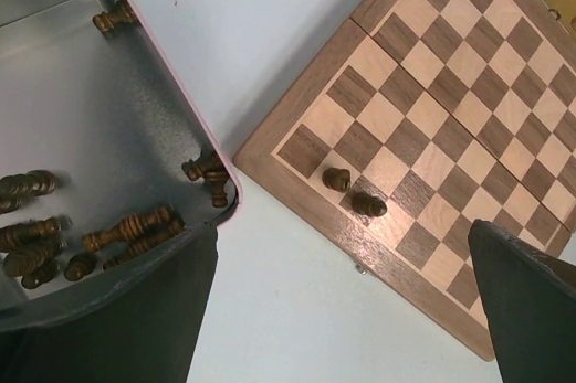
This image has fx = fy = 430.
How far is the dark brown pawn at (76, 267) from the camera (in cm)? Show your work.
Physical size ≈ 2.4 cm
Opposite edges: (64, 275), (96, 255)
Apparent size = √((96 - 64)² + (275 - 255)²) = 38 px
Depth = focal length · physical size / apparent size = 430 · 2.4 / 38 = 27.2 cm
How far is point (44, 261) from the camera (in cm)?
26.5
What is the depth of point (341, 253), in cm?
35.7
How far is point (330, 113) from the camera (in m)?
0.327
